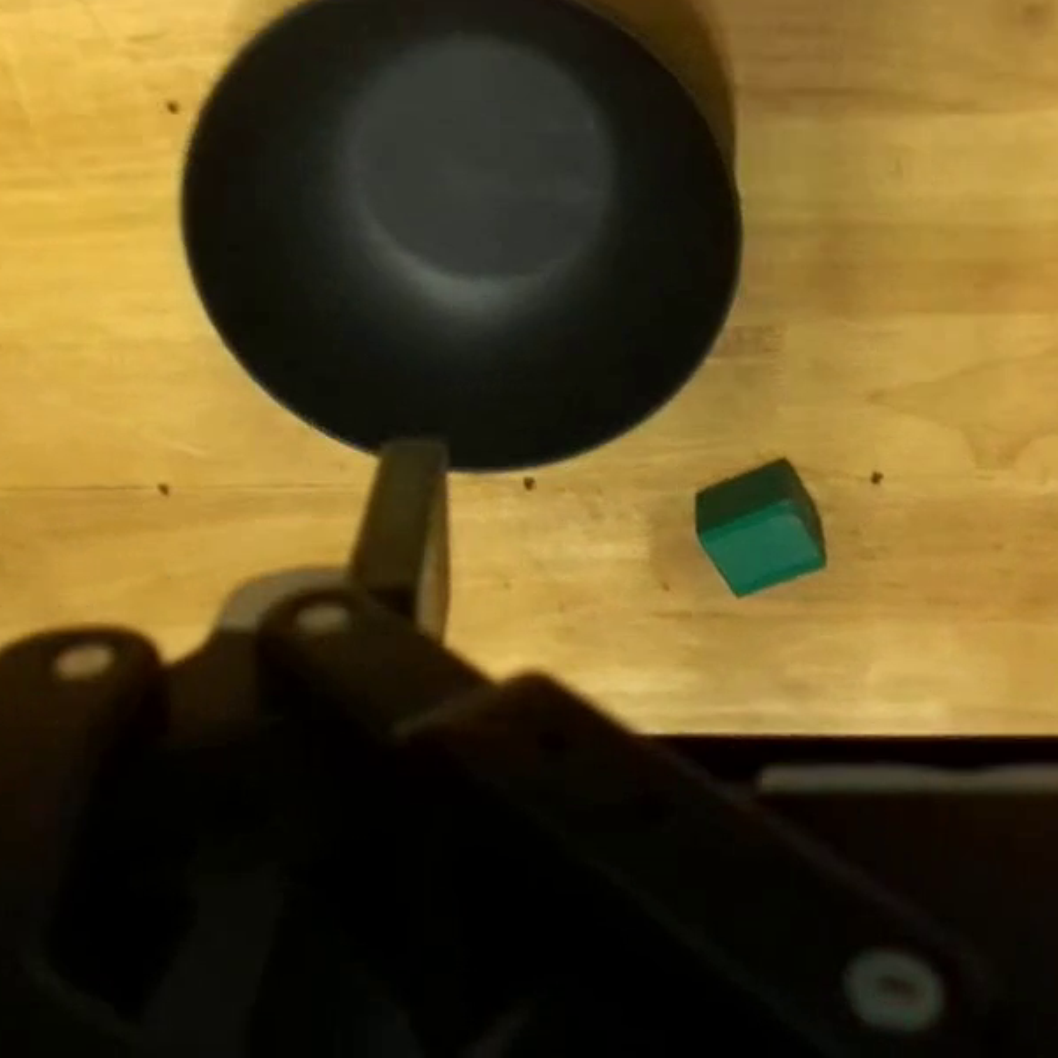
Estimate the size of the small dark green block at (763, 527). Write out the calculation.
Physical size ≈ 5.1 cm
Opposite edges: (704, 550), (815, 508)
Apparent size = √((815 - 704)² + (550 - 508)²) = 119 px
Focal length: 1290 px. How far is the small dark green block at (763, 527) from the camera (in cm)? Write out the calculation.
Distance from the camera = focal length · physical size / apparent size = 1290 · 5.1 / 119 = 55.3 cm
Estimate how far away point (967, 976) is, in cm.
7.3
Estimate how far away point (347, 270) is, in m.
0.49
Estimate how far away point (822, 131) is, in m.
0.47
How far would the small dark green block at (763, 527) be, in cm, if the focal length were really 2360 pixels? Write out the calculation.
Distance from the camera = focal length · physical size / apparent size = 2360 · 5.1 / 119 = 101.1 cm
